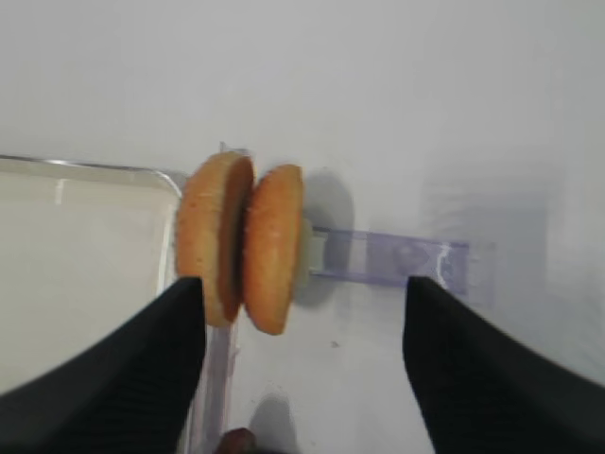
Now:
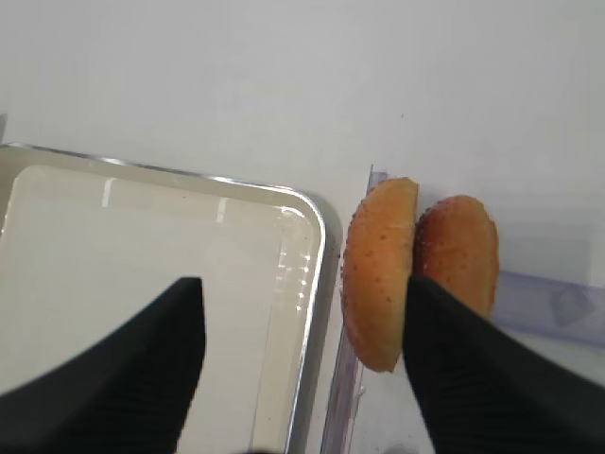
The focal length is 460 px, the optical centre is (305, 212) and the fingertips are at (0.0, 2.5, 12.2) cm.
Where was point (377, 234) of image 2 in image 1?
[189, 202]
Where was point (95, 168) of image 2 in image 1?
out of view
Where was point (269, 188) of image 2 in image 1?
[131, 170]
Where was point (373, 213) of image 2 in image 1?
[192, 184]
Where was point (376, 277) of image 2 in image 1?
[189, 241]
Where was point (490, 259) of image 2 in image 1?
[294, 219]
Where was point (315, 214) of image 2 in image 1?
[176, 192]
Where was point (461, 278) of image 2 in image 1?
[270, 237]
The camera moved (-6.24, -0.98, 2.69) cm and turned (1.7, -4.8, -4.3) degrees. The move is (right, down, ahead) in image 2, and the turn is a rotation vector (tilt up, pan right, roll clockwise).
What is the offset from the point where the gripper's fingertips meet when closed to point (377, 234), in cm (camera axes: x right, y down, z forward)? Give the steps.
Match in image 1: (189, 202)
Lens distortion: small
Without the rotation = (189, 202) rotated by (-1.7, 4.8, 4.3) degrees = (230, 209)
Parallax in x = 230 - 377 = -147 px
Pixels from centre = 230 - 305 = -75 px
Depth = (focal length * move right - pixels from centre * move ahead) / parallax = (460 * (-6.24) - (-75) * 2.69) / (-147) = (-2870.4 - (-201.75)) / (-147) = -2668.65 / (-147) = 18.2 cm
Right of the camera = (x - centre x) * depth / focal length = (377 - 305) * 18.2 / 460 = 2.8 cm
Down from the camera = (y - centre y) * depth / focal length = (234 - 212) * 18.2 / 460 = 0.9 cm
From the fingertips = (right, down, depth) - fingertips = (2.8, 0.9, 18.2) - (0.0, 2.5, 12.2) = (2.8, -1.6, 6.0) cm
Would the fingertips close on that exact spot? no
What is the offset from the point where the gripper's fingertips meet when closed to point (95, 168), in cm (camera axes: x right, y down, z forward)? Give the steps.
Match in image 1: out of view, so can't triangulate
Estimated depth ~ 33.0 cm
Right of the camera ~ -14.9 cm
Down from the camera ~ -3.1 cm
From the fingertips = (right, down, depth) - fingertips = (-14.9, -3.1, 33.0) - (0.0, 2.5, 12.2) = (-14.9, -5.6, 20.8) cm
Would the fingertips close on that exact spot? no
